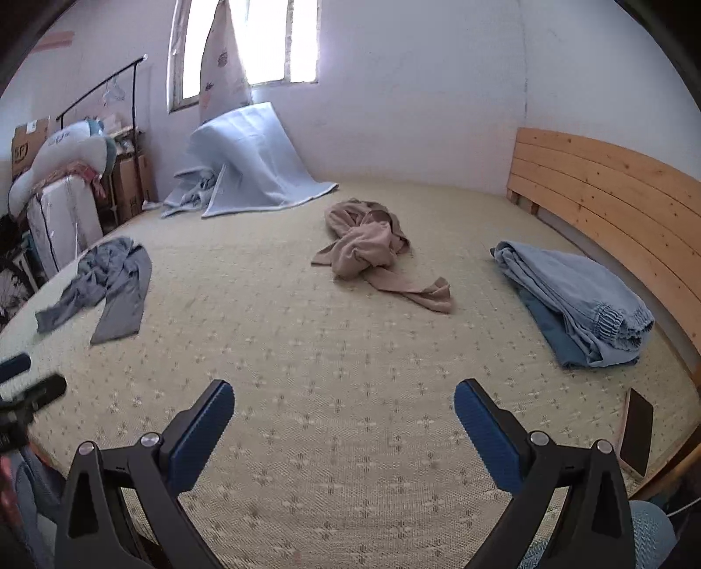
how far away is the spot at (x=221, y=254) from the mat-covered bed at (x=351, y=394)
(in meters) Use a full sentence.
From the mat-covered bed at (x=351, y=394) to the spot at (x=221, y=254) it is 0.475 m.
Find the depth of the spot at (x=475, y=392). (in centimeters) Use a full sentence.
The distance between the lens and the spot at (x=475, y=392) is 9.3 cm.
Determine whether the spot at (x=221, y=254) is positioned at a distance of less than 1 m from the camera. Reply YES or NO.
YES.
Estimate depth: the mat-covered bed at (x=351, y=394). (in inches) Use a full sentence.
Seen from the camera, the mat-covered bed at (x=351, y=394) lies at a depth of 11.7 in.
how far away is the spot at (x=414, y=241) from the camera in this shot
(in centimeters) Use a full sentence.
The spot at (x=414, y=241) has a depth from the camera of 66.1 cm.
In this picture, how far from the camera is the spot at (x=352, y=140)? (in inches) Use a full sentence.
Measured from the camera, the spot at (x=352, y=140) is 47.8 in away.
